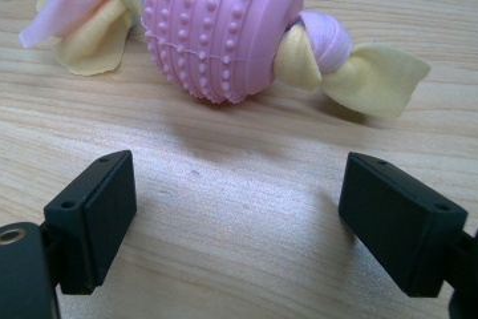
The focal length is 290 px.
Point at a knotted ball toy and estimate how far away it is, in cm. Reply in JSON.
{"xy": [230, 44], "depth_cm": 8.6}
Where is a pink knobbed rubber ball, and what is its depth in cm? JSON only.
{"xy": [214, 37], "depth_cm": 8.6}
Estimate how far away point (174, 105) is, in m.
0.123
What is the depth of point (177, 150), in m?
0.113
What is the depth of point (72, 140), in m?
0.116
